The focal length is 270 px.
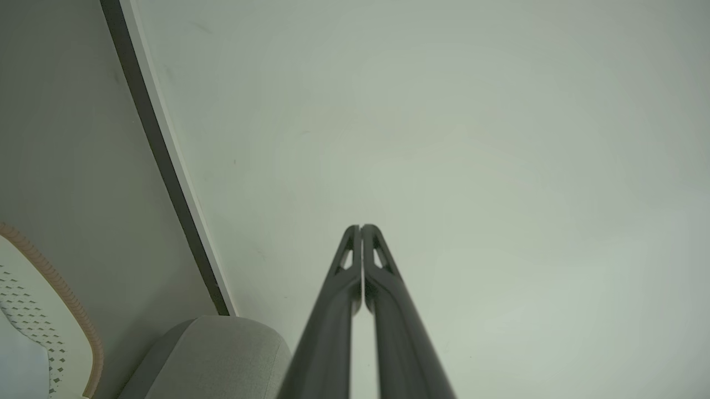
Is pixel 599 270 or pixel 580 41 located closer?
pixel 580 41

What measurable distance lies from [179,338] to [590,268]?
1.144 m

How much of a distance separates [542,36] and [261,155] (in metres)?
0.644

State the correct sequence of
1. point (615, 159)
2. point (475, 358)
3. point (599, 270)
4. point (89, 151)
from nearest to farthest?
point (89, 151), point (615, 159), point (599, 270), point (475, 358)

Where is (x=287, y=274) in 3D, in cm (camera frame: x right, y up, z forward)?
(-21.6, -19.9, 86.3)

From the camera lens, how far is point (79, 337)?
35.5cm

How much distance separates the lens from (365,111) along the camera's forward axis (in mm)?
593

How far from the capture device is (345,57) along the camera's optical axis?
1.768 ft

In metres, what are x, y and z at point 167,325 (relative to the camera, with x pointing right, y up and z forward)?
(-0.511, -0.308, 0.719)

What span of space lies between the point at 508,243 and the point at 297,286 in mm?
658

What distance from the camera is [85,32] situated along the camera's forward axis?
18.35 inches

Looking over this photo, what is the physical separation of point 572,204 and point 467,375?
0.844m

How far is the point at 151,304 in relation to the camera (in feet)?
2.171

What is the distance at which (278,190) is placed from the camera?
70.4cm

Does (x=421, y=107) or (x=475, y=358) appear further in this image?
(x=475, y=358)

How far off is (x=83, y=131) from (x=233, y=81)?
293mm

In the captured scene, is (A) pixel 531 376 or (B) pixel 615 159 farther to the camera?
(A) pixel 531 376

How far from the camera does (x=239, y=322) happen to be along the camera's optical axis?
0.664m

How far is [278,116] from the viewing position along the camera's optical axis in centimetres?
60.3

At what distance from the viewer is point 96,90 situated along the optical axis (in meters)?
0.500

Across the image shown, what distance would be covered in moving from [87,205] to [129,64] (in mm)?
305

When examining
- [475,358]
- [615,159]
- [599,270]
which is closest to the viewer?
[615,159]

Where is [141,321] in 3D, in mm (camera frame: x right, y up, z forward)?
(-513, -261, 629)
